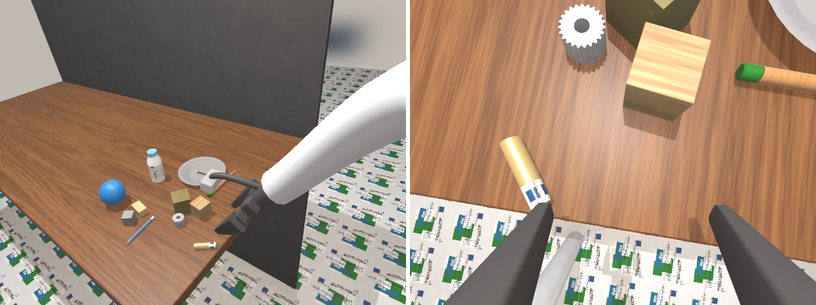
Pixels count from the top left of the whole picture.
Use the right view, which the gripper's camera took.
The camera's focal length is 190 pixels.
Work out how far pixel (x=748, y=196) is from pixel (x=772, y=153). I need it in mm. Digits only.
37
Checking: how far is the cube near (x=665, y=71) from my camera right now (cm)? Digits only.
10
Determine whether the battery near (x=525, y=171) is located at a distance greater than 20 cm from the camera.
No.
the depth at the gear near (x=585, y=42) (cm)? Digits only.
12
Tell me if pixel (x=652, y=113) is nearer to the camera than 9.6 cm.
No.
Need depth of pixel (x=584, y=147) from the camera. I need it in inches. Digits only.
5
